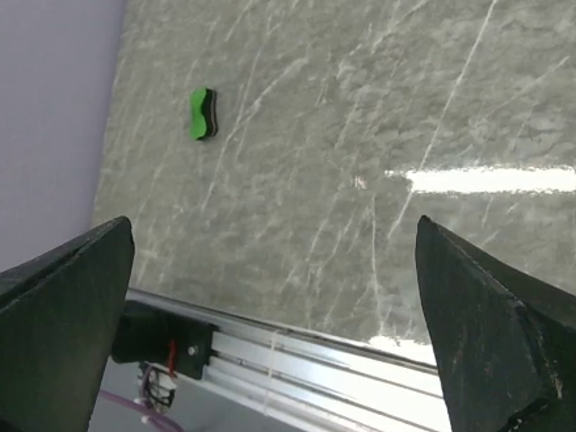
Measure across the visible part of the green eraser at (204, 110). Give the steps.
True span: about 7.3 cm
Endpoints: (204, 88), (204, 138)
Span in pixels = 138 - 88 = 50 px
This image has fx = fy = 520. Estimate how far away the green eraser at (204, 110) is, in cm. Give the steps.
Depth = focal length * true span / span in pixels = 520 * 7.3 / 50 = 75.9 cm
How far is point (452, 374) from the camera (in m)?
0.114
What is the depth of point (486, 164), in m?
0.455
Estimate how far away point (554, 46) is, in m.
0.434
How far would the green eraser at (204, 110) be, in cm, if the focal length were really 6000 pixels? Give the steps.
Depth = focal length * true span / span in pixels = 6000 * 7.3 / 50 = 876.0 cm
